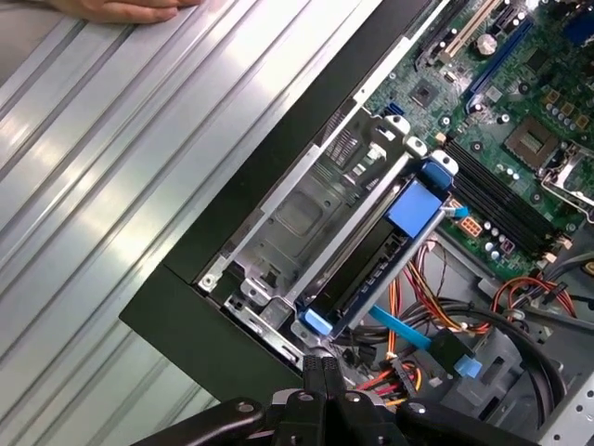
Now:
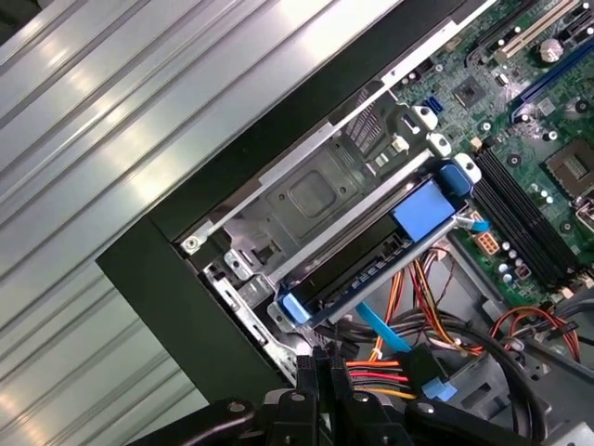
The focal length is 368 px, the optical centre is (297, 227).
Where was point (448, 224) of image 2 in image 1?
[438, 216]
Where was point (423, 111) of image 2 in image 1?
[395, 119]
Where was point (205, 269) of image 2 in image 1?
[226, 303]
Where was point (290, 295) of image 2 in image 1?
[309, 310]
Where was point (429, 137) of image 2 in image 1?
[405, 141]
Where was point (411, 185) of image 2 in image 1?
[397, 187]
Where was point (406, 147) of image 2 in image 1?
[383, 154]
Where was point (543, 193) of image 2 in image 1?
[509, 171]
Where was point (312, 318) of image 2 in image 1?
[333, 328]
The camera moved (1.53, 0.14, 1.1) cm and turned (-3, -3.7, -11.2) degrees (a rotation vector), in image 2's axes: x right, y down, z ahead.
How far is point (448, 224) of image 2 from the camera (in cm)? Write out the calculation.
In image 1: (438, 216)
Lens distortion: small
Without the rotation = (438, 216) rotated by (3, 3.7, 11.2) degrees = (467, 227)
Shift in x = 467 - 448 = 19 px
Pixels from centre = 467 - 297 = 170 px
Depth = (focal length * move right - pixels from centre * move ahead) / shift = (368 * 1.53 - 170 * 1.1) / 19 = (563.04 - 187) / 19 = 376.04 / 19 = 19.8 cm
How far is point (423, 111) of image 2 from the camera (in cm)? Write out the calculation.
In image 1: (395, 119)
Lens distortion: small
Without the rotation = (395, 119) rotated by (3, 3.7, 11.2) degrees = (445, 120)
Shift in x = 445 - 423 = 22 px
Pixels from centre = 445 - 297 = 148 px
Depth = (focal length * move right - pixels from centre * move ahead) / shift = (368 * 1.53 - 148 * 1.1) / 22 = (563.04 - 162.8) / 22 = 400.24 / 22 = 18.2 cm
